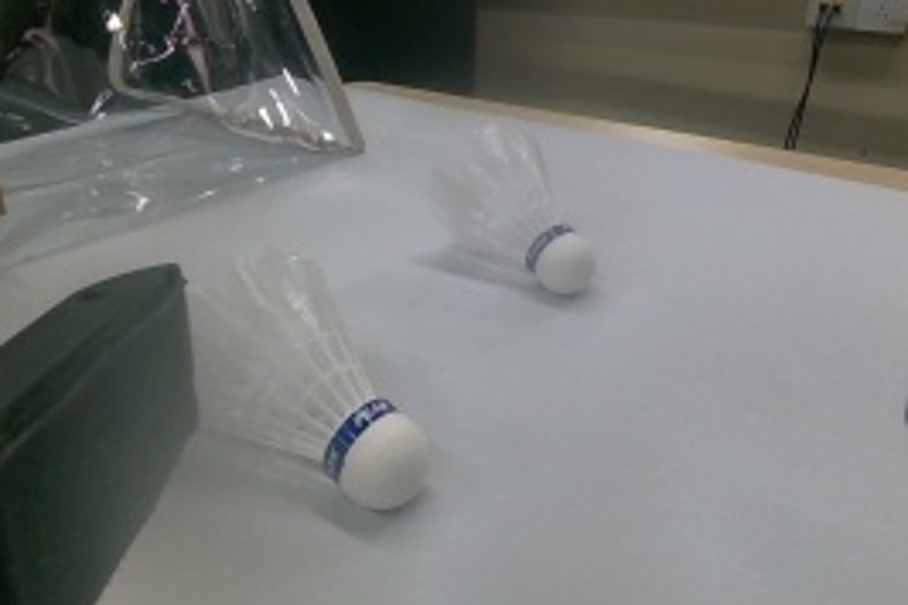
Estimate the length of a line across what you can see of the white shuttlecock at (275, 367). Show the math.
Real span ≈ 7.7 cm
Opposite edges: (223, 284), (361, 504)
Apparent span = √((361 - 223)² + (504 - 284)²) = 260 px
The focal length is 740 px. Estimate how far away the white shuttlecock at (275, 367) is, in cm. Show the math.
Depth = focal length · real span / apparent span = 740 · 7.7 / 260 = 21.9 cm
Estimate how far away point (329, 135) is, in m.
0.498
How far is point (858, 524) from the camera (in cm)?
19.4
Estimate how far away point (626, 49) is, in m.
1.504
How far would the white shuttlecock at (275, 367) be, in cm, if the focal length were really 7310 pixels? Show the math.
Depth = focal length · real span / apparent span = 7310 · 7.7 / 260 = 216.5 cm
